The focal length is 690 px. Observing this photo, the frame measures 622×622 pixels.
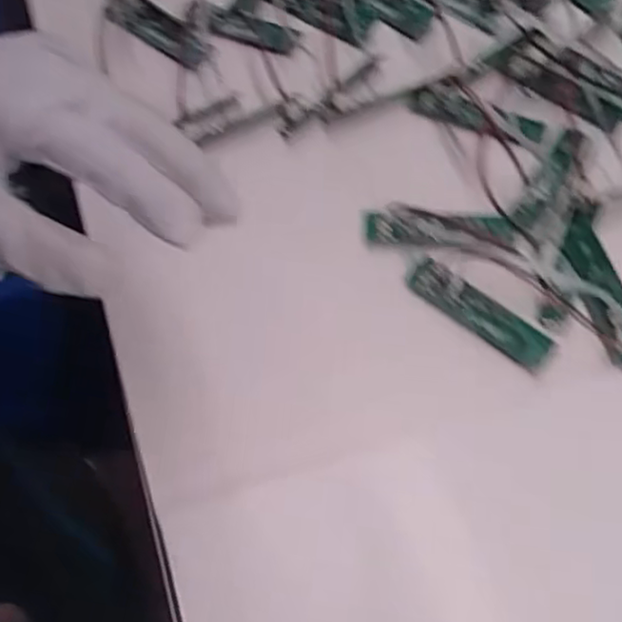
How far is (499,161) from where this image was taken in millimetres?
395

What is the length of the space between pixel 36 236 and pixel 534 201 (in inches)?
10.41

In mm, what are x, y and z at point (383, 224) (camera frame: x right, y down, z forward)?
(40, -47, 378)

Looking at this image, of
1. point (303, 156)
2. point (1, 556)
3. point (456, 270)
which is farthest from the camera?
point (1, 556)

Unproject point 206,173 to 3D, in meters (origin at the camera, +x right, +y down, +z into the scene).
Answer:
(-0.038, -0.051, 0.256)

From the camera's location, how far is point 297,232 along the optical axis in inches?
15.16

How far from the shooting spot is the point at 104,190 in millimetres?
234

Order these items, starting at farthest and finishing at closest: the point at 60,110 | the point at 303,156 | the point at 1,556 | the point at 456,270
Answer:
1. the point at 1,556
2. the point at 303,156
3. the point at 456,270
4. the point at 60,110

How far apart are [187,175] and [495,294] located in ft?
0.602

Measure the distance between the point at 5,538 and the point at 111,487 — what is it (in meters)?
0.089

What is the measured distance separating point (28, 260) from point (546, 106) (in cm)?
32.2

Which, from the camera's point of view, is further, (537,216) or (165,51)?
(165,51)

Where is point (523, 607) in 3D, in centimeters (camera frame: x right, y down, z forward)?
(10.9, 15.2, 34.7)

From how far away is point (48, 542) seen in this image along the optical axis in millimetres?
523

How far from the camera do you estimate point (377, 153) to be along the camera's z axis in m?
0.404

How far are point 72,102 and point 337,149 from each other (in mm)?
205

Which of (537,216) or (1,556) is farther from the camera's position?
(1,556)

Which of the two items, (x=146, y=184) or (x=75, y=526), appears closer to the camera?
(x=146, y=184)

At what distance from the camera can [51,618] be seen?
516mm

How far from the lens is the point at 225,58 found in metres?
0.440

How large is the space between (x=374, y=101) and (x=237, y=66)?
9.1cm

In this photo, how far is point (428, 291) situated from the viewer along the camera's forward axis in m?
0.360

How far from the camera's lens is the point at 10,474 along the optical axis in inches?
20.57
